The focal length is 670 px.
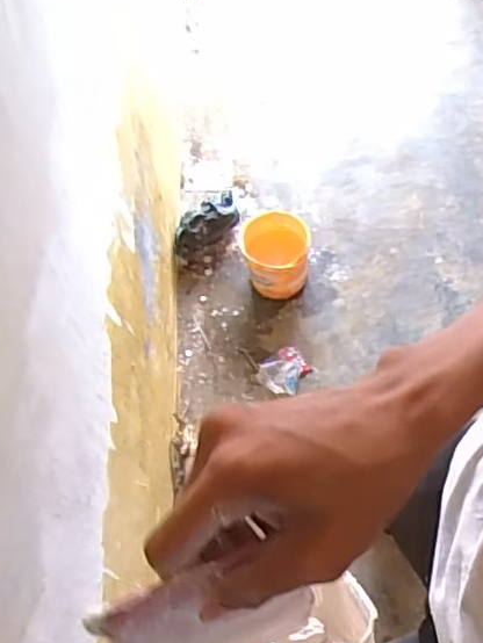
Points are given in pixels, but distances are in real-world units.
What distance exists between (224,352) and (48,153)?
2.634 ft

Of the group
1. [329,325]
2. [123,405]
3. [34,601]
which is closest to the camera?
[34,601]

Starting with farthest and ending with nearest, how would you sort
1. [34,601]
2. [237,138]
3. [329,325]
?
[237,138], [329,325], [34,601]

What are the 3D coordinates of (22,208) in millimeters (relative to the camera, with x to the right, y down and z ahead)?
(-238, -122, 765)

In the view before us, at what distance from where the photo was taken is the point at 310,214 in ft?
5.564

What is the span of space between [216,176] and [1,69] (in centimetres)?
107.7

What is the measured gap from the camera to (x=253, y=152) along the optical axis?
1896 mm

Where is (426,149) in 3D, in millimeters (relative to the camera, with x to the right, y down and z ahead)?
(486, -449, 1772)

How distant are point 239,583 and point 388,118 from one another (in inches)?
68.89

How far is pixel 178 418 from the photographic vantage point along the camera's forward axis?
1.459m

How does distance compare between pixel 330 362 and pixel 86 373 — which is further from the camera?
pixel 330 362

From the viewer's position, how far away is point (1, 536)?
649 mm

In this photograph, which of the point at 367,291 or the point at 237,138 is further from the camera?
the point at 237,138

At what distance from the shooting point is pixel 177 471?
144.6 centimetres

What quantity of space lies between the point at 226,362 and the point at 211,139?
604 mm

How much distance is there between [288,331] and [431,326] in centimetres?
34.1

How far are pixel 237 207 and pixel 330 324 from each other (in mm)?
382

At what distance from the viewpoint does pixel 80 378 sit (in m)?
0.913

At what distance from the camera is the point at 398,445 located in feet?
0.904

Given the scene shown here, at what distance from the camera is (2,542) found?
651mm

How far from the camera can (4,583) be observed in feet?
2.115

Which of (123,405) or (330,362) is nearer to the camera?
(123,405)

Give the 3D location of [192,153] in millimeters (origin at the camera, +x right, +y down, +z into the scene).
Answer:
(-124, -427, 1776)
